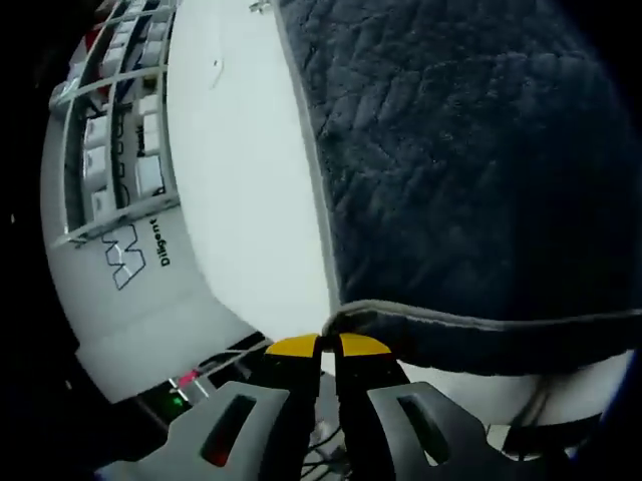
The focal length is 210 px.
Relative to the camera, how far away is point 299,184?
17.0cm

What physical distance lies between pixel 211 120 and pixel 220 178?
0.099 m

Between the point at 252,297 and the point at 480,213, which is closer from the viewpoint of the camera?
the point at 480,213

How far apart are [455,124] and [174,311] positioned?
244.1 cm

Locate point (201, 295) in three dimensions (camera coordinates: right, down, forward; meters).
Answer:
(-1.319, 0.585, 1.955)

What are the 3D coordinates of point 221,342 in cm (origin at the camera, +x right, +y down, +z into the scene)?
(-112.2, 110.6, 193.1)

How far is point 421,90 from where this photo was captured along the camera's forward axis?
0.266ft

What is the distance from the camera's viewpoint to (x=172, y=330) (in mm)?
1640

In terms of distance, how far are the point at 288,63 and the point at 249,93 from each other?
7.0cm

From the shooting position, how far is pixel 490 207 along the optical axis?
0.253 ft

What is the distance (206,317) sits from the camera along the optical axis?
1.918m

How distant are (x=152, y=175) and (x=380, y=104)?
2215 mm

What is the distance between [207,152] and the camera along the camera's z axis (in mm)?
304

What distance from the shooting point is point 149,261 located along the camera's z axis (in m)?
1.662

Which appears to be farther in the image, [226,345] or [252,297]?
[226,345]

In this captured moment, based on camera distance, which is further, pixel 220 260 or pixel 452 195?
pixel 220 260

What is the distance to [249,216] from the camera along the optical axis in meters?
0.254

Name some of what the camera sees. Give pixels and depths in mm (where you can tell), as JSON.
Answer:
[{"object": "dark grey towel", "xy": [471, 190], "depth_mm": 81}, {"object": "logo", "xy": [125, 259]}, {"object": "white tabletop", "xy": [246, 190], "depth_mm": 239}]
